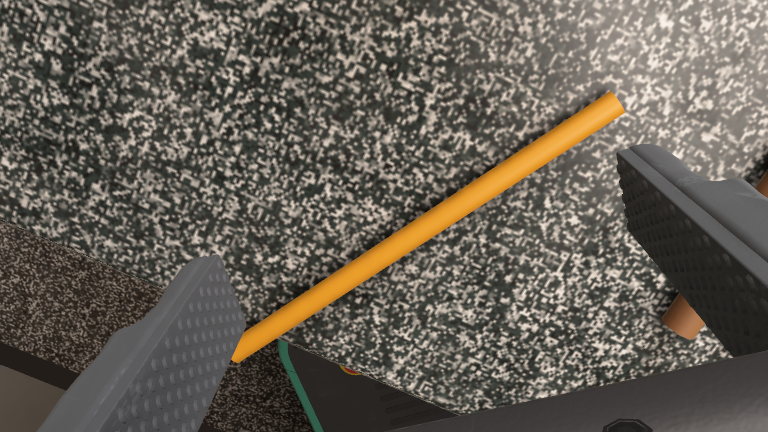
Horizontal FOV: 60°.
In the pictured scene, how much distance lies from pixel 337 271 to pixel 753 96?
0.239 meters

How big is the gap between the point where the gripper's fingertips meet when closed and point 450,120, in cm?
18.1

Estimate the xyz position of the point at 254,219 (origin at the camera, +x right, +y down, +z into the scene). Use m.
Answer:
(-0.073, 0.002, 0.379)

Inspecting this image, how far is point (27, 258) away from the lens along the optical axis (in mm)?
1199

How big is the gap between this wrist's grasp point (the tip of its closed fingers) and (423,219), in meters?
0.178

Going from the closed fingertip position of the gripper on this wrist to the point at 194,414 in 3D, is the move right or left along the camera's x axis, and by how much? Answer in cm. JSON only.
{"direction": "left", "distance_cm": 5.3}

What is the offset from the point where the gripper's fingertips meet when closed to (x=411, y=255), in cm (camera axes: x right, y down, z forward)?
(0.6, 1.5, 19.7)

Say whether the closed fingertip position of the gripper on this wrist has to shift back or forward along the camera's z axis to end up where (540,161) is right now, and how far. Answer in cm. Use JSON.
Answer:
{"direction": "forward", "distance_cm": 16.1}

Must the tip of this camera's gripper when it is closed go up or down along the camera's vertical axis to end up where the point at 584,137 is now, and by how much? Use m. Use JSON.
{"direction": "up", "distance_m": 0.048}

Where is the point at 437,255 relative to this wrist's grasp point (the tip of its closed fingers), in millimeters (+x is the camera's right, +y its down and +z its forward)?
(21, 15, 197)

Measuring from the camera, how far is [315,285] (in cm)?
38.4

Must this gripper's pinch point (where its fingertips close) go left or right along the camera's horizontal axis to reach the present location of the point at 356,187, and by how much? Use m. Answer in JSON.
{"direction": "left", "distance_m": 0.025}

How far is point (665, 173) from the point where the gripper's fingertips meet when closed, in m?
0.066

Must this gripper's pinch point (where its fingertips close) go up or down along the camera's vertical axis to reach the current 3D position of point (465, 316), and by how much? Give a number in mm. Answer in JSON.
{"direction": "down", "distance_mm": 52}

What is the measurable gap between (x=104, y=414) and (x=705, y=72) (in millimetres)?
326

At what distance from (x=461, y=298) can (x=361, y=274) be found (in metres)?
0.063

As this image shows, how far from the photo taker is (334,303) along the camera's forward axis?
0.395m

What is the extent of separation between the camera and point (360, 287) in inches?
15.39

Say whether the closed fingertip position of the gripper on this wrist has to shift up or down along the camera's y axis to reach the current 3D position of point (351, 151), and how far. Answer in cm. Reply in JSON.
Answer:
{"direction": "up", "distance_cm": 4.3}

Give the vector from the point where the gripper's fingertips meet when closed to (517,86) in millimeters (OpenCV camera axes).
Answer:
(59, -75, 161)
